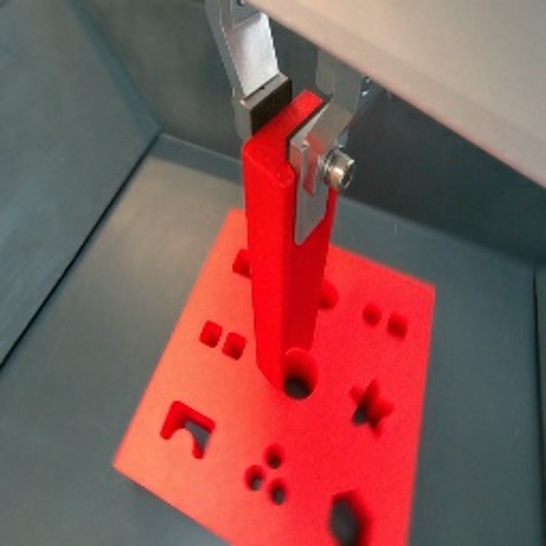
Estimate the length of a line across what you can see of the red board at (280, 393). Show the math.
Physical size ≈ 22.8 cm
Edge pixels: (166, 348), (416, 448)
Size in pixels = √((416 - 166)² + (448 - 348)²) = 269 px
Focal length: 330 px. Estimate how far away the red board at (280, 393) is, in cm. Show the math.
Distance = focal length × physical size / size in pixels = 330 × 22.8 / 269 = 28.0 cm
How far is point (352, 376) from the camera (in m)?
0.299
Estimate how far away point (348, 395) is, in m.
0.291
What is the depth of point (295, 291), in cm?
17.5
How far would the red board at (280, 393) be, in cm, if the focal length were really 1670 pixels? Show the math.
Distance = focal length × physical size / size in pixels = 1670 × 22.8 / 269 = 141.5 cm
